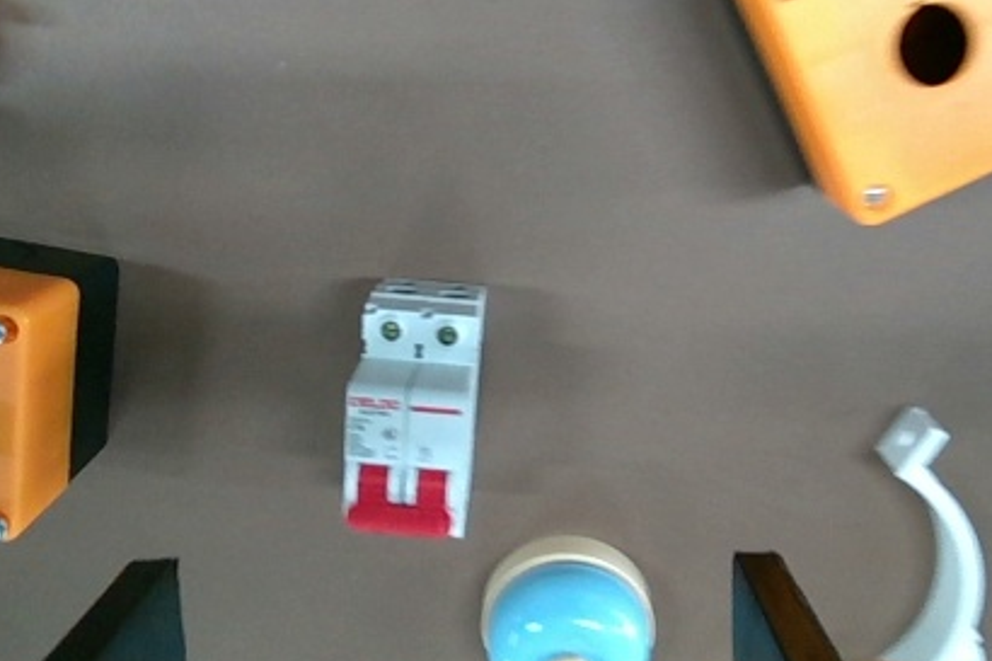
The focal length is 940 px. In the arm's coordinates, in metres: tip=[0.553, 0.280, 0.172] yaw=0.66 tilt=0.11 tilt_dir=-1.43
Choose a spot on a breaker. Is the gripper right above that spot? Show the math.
Breaker: pixel (412, 391)
Where the gripper would land: (509, 297)
Offset right in the picture ≈ -0.025 m
Offset up in the picture ≈ -0.011 m
Picture right, in the arm's axes = (cos(yaw), sin(yaw)) = (cos(0.66), sin(0.66)) = (0.790, 0.613)
Picture up, in the arm's axes = (-sin(yaw), cos(yaw)) = (-0.613, 0.790)
Move = offset right * picture right + offset up * picture up = -0.025 * (0.790, 0.613) + (-0.011) * (-0.613, 0.790) = (-0.013, -0.024) m
Target = tip + move = (0.553, 0.280) + (-0.013, -0.024) = (0.540, 0.256) m
Distance to move = sqrt((-0.013)^2 + (-0.024)^2) = 0.027 m
Lined up (within 0.02 m)? 0.027 >= 0.02, so no
